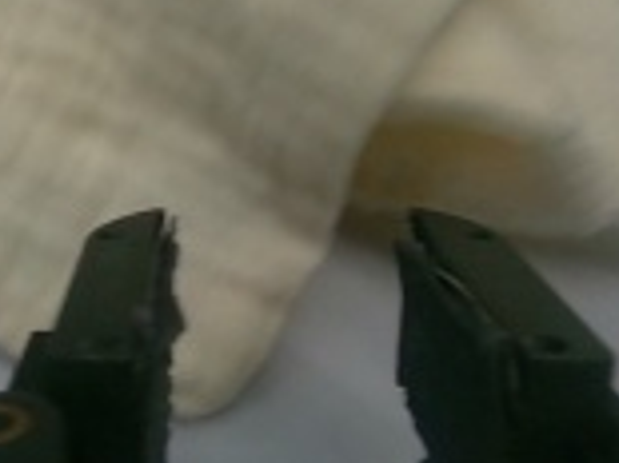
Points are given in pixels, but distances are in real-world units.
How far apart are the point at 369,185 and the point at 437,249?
53 millimetres

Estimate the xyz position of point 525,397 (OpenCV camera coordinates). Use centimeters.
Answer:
(1.7, 1.4, 7.4)

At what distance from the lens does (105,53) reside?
0.490 ft

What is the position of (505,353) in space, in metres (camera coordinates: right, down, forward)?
(0.017, 0.010, 0.077)

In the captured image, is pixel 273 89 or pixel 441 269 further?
pixel 273 89

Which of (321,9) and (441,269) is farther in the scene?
(321,9)

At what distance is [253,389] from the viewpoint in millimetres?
140

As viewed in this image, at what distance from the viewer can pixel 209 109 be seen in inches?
5.41

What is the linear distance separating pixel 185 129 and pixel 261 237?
0.074 ft

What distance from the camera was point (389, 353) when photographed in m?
0.14

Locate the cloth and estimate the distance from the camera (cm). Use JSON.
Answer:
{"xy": [169, 53], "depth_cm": 14.4}

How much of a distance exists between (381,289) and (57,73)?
6.7 cm

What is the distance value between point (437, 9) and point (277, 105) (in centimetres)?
2.9

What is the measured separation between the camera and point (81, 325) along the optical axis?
0.250 ft

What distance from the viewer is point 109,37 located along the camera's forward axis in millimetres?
149

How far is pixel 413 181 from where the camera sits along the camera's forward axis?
0.14 metres

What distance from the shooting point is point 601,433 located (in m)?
0.07
